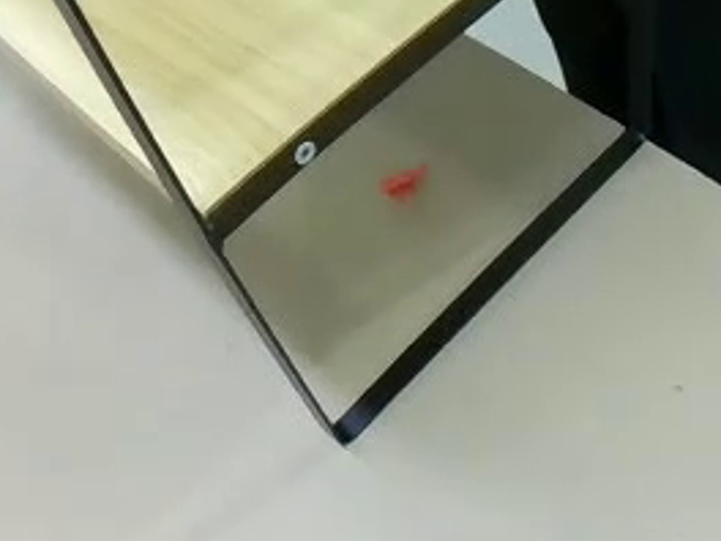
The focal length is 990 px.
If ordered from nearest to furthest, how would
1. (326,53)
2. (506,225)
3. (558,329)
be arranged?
(326,53) → (558,329) → (506,225)

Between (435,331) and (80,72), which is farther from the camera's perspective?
(435,331)

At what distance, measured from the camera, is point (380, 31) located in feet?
0.991

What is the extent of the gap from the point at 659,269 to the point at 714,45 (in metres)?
0.358

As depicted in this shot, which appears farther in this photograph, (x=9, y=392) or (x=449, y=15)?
(x=9, y=392)

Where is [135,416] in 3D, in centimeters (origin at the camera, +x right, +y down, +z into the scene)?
(-10.3, 6.5, 43.8)

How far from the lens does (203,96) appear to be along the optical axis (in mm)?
303

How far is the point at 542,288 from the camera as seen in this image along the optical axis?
42.8 centimetres

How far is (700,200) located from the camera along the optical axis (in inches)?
17.10

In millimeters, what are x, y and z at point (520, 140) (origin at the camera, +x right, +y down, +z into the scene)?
(77, -64, 476)

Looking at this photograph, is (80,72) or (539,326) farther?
(539,326)

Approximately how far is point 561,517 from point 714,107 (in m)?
0.508

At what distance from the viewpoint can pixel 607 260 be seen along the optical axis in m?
0.429

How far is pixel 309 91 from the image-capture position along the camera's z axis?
29.4 cm

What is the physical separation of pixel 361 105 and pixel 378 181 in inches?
7.13

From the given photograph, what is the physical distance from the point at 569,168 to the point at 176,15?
0.699 feet

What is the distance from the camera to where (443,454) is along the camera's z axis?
1.298ft

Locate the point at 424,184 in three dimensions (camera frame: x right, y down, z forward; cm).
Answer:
(3.0, -4.1, 47.3)

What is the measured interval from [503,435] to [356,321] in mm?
87

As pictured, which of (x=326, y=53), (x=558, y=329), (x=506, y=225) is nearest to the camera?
(x=326, y=53)

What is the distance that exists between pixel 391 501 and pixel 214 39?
0.194 metres

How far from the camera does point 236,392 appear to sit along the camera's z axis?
1.422ft

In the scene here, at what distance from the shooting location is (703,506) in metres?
0.359
